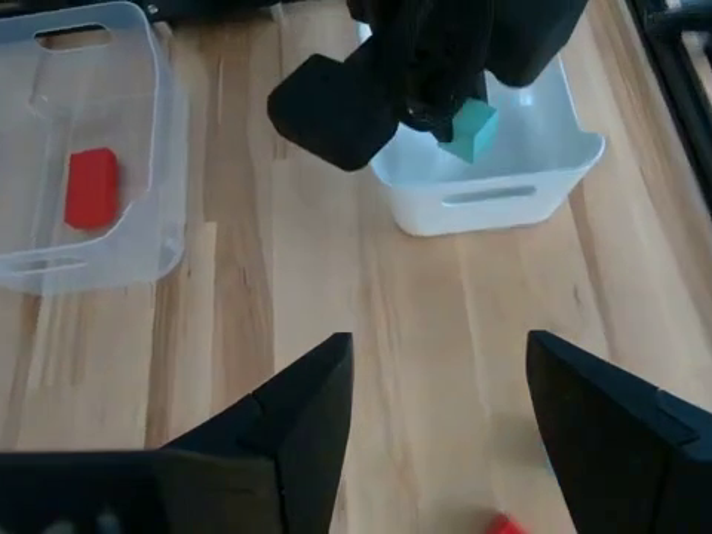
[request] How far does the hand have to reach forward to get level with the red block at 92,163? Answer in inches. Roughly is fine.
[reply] 11 inches.
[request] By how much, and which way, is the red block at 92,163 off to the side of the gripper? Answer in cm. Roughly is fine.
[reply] 26 centimetres to the left.
